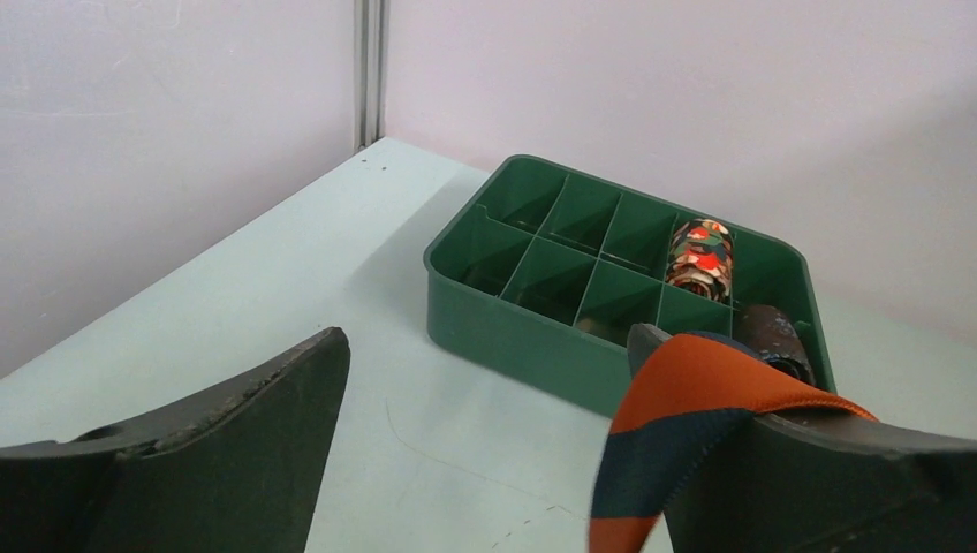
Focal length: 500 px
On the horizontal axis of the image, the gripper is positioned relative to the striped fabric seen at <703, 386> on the left.
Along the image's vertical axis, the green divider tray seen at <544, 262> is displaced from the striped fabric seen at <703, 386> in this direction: up.
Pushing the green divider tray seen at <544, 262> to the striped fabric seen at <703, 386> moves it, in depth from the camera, closer
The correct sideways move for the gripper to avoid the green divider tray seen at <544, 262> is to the left.
